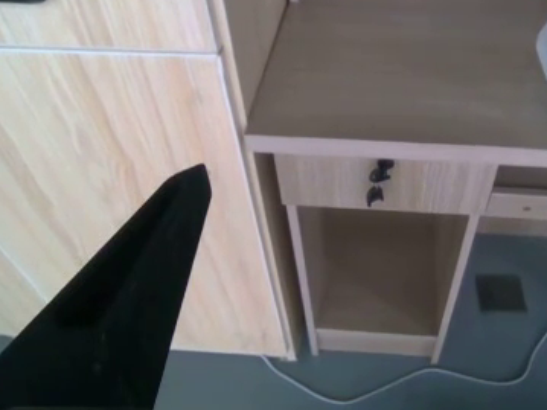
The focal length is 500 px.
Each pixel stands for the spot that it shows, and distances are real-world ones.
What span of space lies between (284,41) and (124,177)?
262 millimetres

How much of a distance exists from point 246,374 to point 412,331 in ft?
1.074

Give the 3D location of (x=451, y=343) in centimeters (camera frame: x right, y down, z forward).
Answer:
(35.4, 27.8, 95.6)

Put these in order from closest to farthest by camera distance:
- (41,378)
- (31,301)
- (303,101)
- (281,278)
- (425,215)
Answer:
(41,378)
(303,101)
(281,278)
(31,301)
(425,215)

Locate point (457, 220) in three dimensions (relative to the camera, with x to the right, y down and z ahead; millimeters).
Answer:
(272, 23, 707)

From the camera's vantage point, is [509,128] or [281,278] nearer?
[509,128]

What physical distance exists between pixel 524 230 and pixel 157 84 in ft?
2.995

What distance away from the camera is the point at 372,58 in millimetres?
615

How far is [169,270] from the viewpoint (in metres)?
0.114

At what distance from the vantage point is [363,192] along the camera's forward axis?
593mm

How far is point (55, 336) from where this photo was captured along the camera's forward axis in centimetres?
8.8

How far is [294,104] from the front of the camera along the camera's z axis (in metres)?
0.575

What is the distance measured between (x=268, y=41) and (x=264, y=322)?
1.484 ft

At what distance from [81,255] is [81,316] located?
2.350 feet

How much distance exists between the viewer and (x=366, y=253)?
993mm

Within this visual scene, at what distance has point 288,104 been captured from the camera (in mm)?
576

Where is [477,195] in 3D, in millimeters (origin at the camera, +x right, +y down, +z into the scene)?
(245, -11, 570)

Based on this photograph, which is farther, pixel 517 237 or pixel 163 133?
pixel 517 237

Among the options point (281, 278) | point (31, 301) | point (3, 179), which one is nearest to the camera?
point (3, 179)

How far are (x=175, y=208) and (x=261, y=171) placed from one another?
0.496m

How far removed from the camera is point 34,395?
8.0 cm

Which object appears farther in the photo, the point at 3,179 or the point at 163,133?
the point at 3,179

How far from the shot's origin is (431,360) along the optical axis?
36.41 inches
